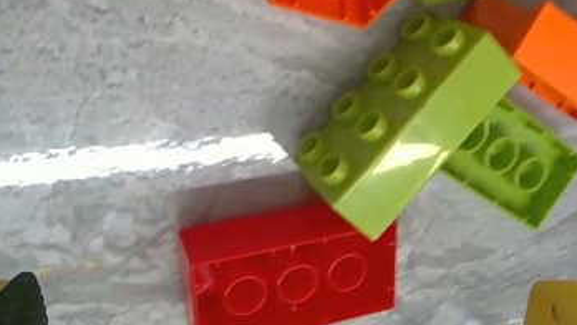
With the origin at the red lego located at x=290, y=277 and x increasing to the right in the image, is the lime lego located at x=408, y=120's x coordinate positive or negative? positive
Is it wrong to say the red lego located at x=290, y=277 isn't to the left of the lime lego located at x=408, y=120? yes
